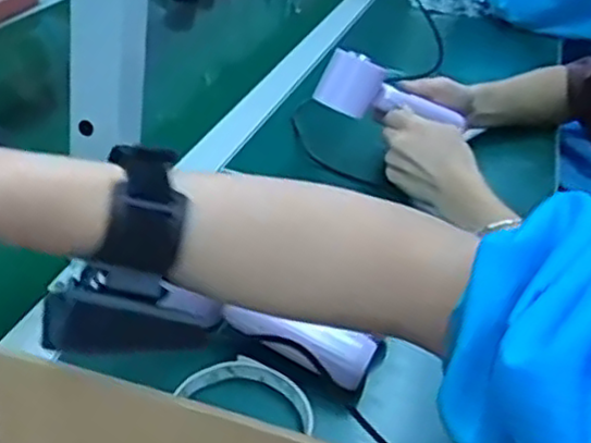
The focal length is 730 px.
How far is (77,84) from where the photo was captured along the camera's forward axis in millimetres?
473

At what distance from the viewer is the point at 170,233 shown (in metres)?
0.323

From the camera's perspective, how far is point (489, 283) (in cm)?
31.4

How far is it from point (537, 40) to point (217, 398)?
3.446ft

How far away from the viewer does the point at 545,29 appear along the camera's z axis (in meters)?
1.308

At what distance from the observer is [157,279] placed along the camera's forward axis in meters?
0.331

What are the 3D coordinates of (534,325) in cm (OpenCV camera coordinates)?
(8.1, 3.6, 29.1)

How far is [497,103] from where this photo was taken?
904mm

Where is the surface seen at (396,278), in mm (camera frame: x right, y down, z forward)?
(43, 25, 357)

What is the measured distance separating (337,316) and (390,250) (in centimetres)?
4.1

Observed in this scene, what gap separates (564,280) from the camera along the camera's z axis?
29.7cm

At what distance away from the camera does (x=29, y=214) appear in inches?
11.54

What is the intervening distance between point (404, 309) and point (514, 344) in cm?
8.1

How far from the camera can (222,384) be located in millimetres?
489

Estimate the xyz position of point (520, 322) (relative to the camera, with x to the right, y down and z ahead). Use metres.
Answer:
(0.078, 0.036, 0.294)
